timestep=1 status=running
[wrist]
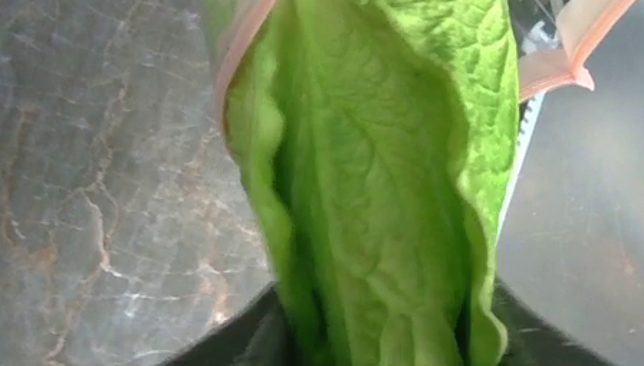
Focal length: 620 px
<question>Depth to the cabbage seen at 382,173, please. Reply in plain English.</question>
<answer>Its depth is about 3.9 in.</answer>
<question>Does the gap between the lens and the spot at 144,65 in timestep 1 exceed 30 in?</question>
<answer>no</answer>
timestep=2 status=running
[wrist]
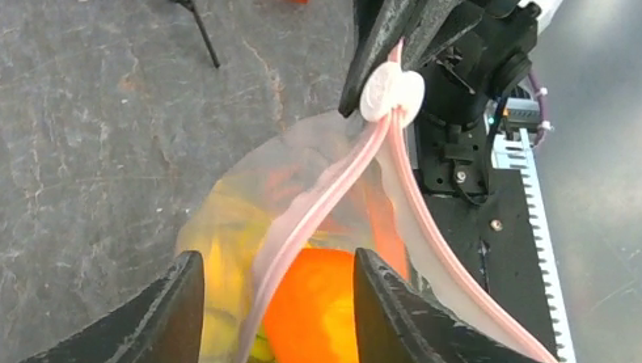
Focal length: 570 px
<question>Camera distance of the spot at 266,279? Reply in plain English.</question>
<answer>Its depth is about 5.2 in.</answer>
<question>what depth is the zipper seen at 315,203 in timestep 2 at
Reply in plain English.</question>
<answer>Roughly 5.3 in.</answer>
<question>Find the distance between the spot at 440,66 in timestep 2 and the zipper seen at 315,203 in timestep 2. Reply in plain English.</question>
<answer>Around 15.9 in.</answer>
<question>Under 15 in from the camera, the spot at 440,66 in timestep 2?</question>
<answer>no</answer>
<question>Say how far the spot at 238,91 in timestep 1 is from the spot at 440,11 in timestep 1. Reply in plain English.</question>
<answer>It's about 1.5 in.</answer>
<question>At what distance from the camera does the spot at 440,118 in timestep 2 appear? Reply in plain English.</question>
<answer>Depth: 21.8 in.</answer>
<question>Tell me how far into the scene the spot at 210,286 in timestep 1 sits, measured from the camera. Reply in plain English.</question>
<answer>Depth: 13.4 in.</answer>
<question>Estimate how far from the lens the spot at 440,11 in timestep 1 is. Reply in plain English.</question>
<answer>Close to 4.1 in.</answer>
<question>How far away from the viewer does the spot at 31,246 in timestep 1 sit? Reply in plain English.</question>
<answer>11.7 in or so.</answer>
